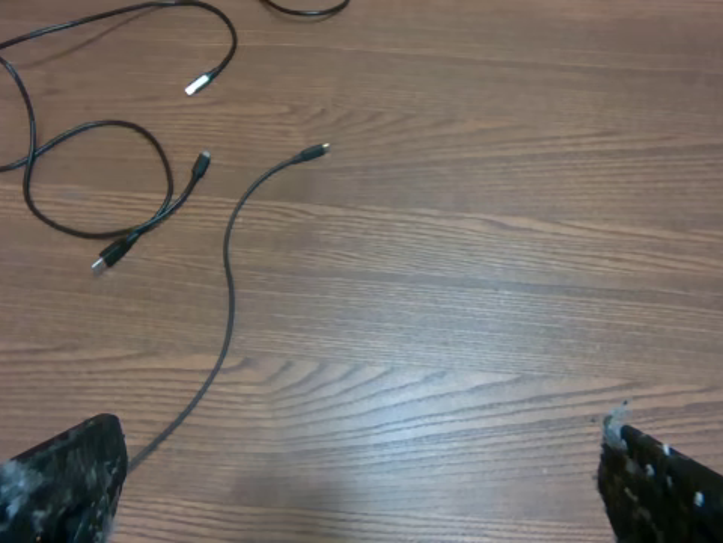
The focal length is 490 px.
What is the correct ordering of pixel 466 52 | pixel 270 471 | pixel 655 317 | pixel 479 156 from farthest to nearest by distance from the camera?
1. pixel 466 52
2. pixel 479 156
3. pixel 655 317
4. pixel 270 471

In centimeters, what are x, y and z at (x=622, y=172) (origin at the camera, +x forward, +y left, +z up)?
(53.1, -28.8, 10.8)

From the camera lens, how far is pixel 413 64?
577 millimetres

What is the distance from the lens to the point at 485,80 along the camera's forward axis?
572mm

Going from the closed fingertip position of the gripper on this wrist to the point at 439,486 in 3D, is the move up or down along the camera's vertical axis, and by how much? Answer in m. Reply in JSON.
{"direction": "down", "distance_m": 0.148}

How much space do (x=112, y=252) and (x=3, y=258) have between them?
0.106 meters

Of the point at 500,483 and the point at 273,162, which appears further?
the point at 273,162

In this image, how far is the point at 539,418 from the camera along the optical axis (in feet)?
1.422

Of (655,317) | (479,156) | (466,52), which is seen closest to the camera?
(655,317)

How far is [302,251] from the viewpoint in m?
0.484

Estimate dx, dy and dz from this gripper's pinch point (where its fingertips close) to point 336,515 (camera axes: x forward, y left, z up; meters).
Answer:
(0.305, 0.021, -0.166)

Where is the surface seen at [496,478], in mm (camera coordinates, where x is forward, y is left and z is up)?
(414, -115, -177)

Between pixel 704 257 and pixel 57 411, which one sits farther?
pixel 704 257

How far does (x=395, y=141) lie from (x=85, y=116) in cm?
33.9

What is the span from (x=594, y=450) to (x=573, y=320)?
0.387 ft

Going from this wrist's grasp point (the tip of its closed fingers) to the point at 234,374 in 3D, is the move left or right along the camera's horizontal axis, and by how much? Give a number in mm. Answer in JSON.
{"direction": "left", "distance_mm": 114}

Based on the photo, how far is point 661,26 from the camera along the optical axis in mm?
615

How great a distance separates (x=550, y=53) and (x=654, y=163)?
182 millimetres

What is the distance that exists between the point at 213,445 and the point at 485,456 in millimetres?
234

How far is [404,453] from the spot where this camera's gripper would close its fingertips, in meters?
0.348

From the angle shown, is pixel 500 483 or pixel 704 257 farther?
pixel 704 257

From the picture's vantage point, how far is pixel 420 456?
419 millimetres

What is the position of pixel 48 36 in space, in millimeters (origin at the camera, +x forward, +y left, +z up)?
(573, 366, 274)

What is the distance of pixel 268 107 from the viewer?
0.546m

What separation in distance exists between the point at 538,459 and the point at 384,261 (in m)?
0.225

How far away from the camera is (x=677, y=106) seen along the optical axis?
56.8 cm

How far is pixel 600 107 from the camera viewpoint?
56.3cm
